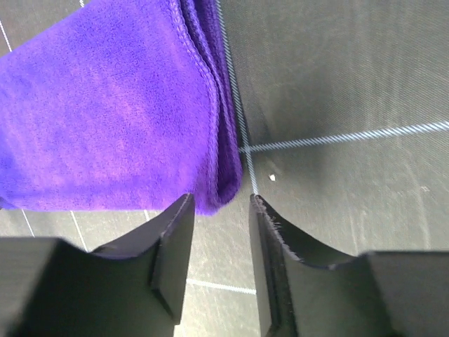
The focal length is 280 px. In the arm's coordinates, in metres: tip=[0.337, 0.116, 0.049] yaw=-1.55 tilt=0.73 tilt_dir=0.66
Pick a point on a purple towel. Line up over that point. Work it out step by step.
Purple towel: pixel (117, 111)
Spot straight below the gripper: (242, 185)
Error right in the picture ≈ -0.094 m
Error up in the picture ≈ 0.041 m
Picture right, in the arm's axes = (cos(yaw), sin(yaw)) = (cos(-1.55), sin(-1.55)) = (0.021, -1.000)
Picture up, in the arm's axes = (-sin(yaw), cos(yaw)) = (1.000, 0.021)
Move = error right × picture right + error up × picture up = -0.094 × (0.021, -1.000) + 0.041 × (1.000, 0.021) = (0.039, 0.095) m
New position = tip + move = (0.337, 0.116) + (0.039, 0.095) = (0.376, 0.211) m
Length of the move = √(0.039² + 0.095²) = 0.103 m
Lined up before the move (within 0.02 m)? 0.103 ≥ 0.02, so no
